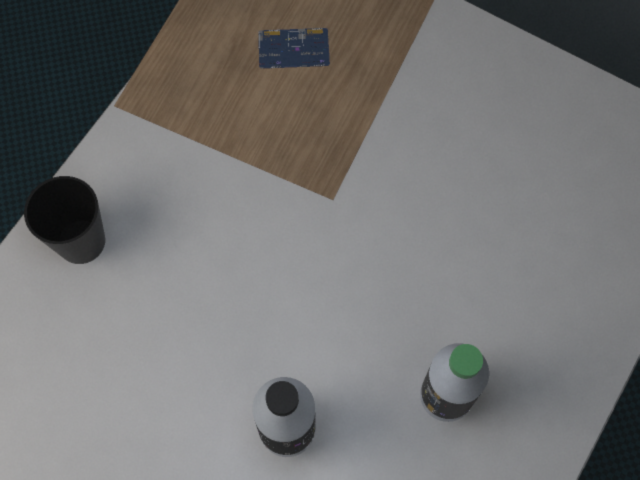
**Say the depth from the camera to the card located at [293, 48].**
Roughly 47.1 inches.

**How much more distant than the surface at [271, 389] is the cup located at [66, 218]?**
Roughly 8.3 inches.

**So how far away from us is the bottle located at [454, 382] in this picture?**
Roughly 36.1 inches.

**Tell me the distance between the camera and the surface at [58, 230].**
Roughly 43.2 inches.

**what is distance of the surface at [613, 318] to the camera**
Roughly 42.3 inches.

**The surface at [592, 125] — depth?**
Roughly 45.7 inches.

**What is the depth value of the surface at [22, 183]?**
Roughly 76.1 inches.

